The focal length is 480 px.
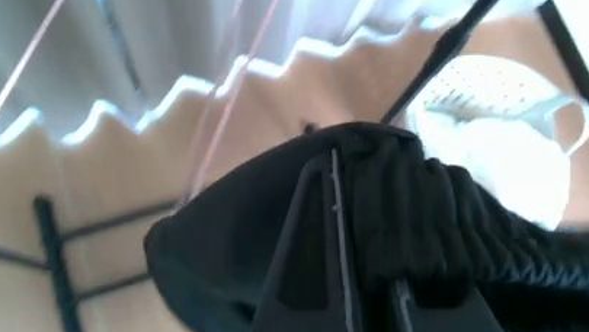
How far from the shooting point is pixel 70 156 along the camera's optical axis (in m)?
1.336

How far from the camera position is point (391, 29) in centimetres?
153.3

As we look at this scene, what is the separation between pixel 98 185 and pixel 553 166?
1173mm

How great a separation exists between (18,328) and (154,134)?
0.603 meters

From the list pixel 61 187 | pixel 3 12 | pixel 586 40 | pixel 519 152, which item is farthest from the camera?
pixel 586 40

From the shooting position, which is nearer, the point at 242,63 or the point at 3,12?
the point at 3,12

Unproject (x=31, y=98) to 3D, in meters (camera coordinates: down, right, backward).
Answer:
(-0.152, -0.592, -1.105)

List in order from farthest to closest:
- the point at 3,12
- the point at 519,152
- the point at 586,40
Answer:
the point at 586,40 → the point at 519,152 → the point at 3,12

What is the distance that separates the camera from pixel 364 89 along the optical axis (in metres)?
1.528

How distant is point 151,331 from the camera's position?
1.227 meters

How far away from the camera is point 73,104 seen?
1.256 m

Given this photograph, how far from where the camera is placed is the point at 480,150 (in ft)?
4.019

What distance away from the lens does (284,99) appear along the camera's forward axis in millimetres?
1479

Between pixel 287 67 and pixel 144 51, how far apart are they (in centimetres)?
49.4

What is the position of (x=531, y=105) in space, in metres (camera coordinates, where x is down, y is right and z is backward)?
(-0.167, 0.655, -1.286)

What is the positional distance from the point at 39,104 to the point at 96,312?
1.745 ft

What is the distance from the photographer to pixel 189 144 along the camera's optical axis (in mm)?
1392

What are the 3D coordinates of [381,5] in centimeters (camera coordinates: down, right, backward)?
(-47.5, 25.9, -141.2)

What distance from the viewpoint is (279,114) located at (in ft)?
4.789

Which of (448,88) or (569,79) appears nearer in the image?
(448,88)

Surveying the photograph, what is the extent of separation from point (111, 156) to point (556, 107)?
1.206m

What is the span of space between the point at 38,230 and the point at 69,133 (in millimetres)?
274
